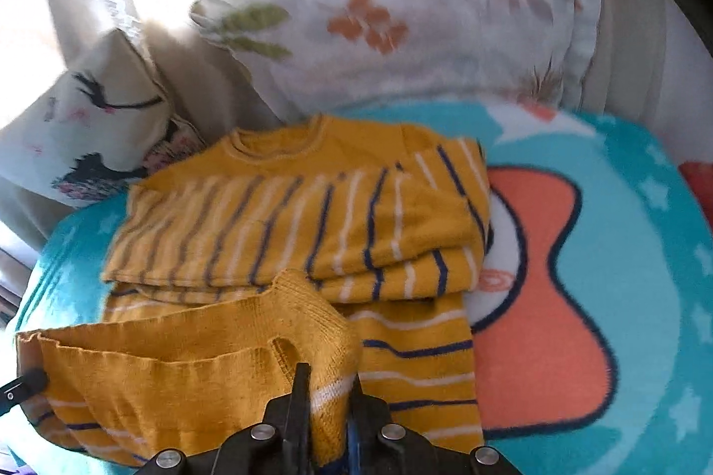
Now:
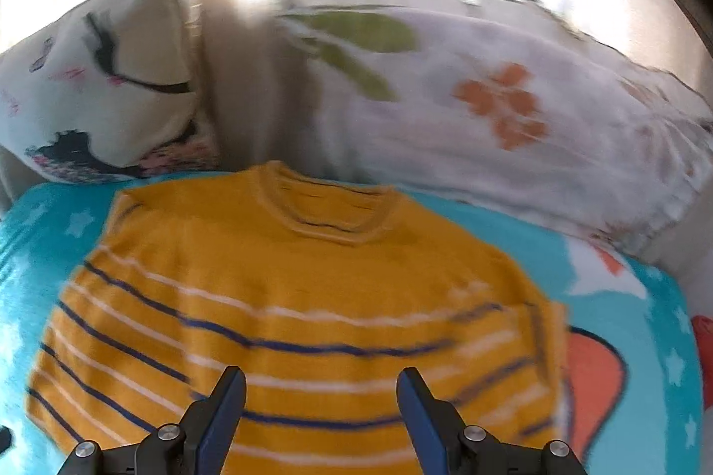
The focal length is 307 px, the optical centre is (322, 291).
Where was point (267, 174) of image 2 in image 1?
[234, 139]
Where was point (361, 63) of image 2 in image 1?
[261, 41]
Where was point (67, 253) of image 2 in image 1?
[103, 245]
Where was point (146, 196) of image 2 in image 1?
[151, 182]
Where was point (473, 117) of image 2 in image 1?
[350, 42]
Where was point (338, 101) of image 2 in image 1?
[261, 71]
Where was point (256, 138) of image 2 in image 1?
[223, 121]
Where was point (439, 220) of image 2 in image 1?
[359, 122]
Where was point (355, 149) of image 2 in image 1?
[290, 99]
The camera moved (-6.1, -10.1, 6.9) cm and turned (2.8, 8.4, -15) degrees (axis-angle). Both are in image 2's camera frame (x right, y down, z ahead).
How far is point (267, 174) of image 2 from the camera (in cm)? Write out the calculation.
Match in image 1: (234, 139)
Lens distortion: too large to triangulate
Depth: about 28.6 cm
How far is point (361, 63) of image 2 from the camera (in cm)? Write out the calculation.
Match in image 1: (261, 41)
Lens distortion: too large to triangulate
Depth: about 18.3 cm
